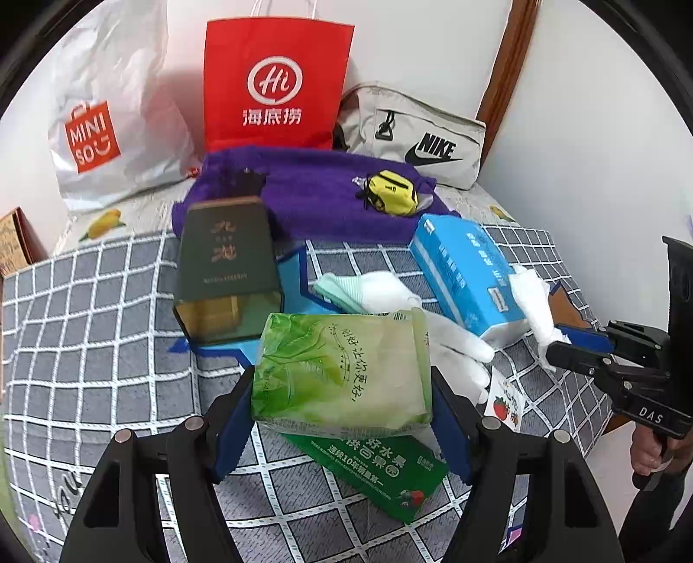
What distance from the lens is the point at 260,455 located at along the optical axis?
0.155 meters

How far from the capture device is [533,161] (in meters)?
0.499

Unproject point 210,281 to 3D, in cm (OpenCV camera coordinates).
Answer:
(-8.9, -1.3, 16.5)

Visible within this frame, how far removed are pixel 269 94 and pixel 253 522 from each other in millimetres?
503

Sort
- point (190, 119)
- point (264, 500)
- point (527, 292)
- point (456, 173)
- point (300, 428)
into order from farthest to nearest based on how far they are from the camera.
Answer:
1. point (456, 173)
2. point (190, 119)
3. point (527, 292)
4. point (264, 500)
5. point (300, 428)

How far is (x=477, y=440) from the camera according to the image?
6.7 centimetres

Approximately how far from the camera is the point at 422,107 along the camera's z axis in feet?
1.312

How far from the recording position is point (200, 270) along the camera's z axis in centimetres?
16.8

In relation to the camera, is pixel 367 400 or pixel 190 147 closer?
pixel 367 400

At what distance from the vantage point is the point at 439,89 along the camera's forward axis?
19.16 inches

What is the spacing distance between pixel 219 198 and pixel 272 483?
31.2 cm

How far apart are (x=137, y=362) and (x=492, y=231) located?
511 millimetres

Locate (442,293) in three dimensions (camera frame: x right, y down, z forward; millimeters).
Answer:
(106, -8, 267)

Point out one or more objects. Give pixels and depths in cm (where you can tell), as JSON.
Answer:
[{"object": "yellow pouch", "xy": [390, 191]}, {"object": "purple towel", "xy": [312, 195], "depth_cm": 35.3}, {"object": "white glove", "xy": [459, 351], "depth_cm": 19.5}, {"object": "dark green box", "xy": [230, 264], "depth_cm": 17.6}, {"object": "soft green tissue pack", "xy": [347, 360], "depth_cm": 10.3}, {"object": "Miniso bag", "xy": [95, 130]}]

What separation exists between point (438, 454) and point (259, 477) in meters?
0.135

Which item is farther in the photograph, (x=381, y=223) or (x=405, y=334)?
(x=381, y=223)

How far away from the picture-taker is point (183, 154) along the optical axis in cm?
32.3

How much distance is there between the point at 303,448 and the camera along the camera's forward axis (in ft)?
0.530
